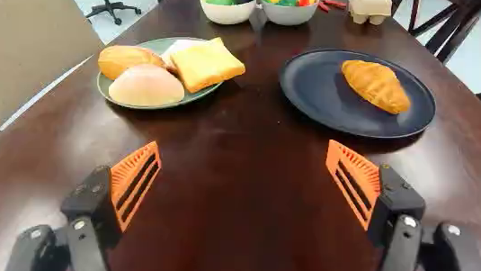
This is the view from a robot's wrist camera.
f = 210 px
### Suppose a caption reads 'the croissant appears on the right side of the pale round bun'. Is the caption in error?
No.

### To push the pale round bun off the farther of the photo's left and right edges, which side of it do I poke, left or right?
Left.

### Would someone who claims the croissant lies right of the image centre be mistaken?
No.

